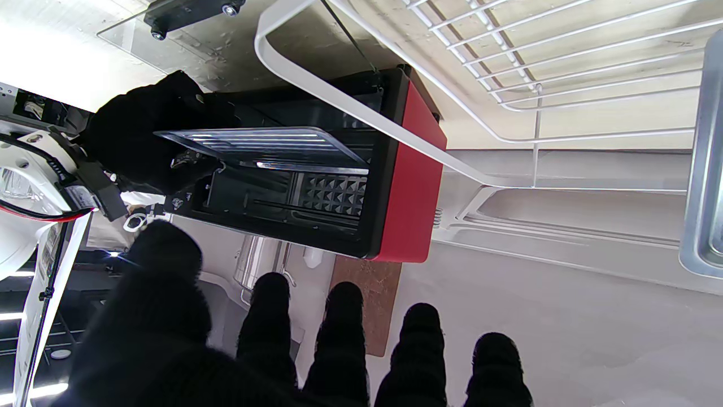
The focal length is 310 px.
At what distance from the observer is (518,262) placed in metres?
0.476

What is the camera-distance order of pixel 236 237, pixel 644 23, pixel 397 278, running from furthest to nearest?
1. pixel 236 237
2. pixel 397 278
3. pixel 644 23

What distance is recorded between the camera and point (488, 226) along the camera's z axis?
497 millimetres

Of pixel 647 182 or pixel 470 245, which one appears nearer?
pixel 647 182

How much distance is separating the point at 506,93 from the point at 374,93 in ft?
0.437

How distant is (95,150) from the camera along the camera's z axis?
0.997 feet

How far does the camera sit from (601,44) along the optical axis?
219 mm

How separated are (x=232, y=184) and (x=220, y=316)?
0.613 metres

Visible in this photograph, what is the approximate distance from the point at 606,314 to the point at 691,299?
8.8 centimetres

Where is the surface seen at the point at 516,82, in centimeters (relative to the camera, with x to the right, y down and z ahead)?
(15.4, -11.7, 28.1)

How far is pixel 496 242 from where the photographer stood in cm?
49.0

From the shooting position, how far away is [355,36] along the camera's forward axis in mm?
277

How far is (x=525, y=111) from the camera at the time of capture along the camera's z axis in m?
0.317

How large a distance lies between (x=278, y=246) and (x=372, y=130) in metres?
0.538

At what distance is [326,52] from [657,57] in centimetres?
26.7

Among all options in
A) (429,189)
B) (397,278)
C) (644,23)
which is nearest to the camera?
(644,23)

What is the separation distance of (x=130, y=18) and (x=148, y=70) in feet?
0.371

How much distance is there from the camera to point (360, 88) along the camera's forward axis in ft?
0.961

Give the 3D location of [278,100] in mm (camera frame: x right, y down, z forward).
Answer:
(-85, -133, 373)

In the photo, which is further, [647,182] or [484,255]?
[484,255]

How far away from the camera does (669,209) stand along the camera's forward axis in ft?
1.284

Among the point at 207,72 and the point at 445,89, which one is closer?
the point at 445,89

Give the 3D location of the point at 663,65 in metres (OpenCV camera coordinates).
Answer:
(0.237, -0.109, 0.227)
